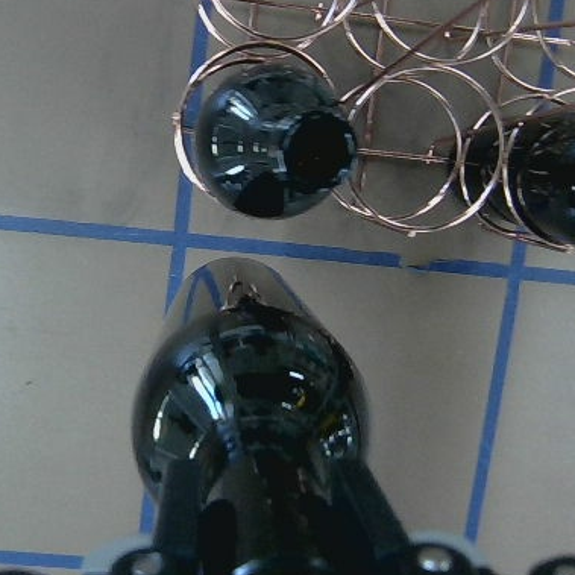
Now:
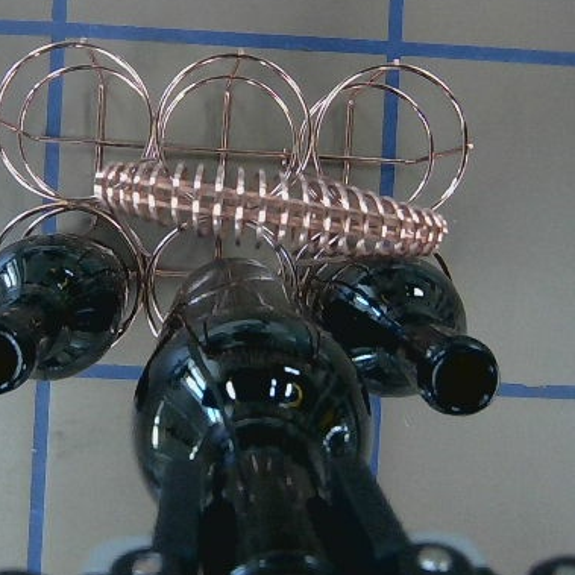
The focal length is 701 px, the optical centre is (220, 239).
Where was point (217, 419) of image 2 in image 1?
moved
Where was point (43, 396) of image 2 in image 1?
[178, 268]
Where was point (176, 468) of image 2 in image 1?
on the gripper
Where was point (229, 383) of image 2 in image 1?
moved
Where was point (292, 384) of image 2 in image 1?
moved
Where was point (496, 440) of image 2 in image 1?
out of view
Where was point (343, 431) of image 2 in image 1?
on the gripper
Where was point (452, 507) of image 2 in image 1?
out of view
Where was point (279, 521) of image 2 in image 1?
on the gripper
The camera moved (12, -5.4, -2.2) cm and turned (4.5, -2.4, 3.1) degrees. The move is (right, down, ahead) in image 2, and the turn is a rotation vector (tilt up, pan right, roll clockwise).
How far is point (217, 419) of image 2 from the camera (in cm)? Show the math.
In image 1: it moved, so can't triangulate
Estimated depth ≈ 17.6 cm
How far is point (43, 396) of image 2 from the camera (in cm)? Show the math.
In image 1: (178, 268)
Lens distortion: small
Without the rotation = (178, 268) rotated by (-4.5, 2.4, -3.1) degrees = (210, 325)
Disparity in x = 210 - 43 = 167 px
Pixels from centre = 210 - 220 = -10 px
Depth = (focal length × move right - pixels from centre × move ahead) / disparity = (701 × 12 - (-10) × (-2.2)) / 167 = (8412 - 22) / 167 = 8390 / 167 = 50.2 cm
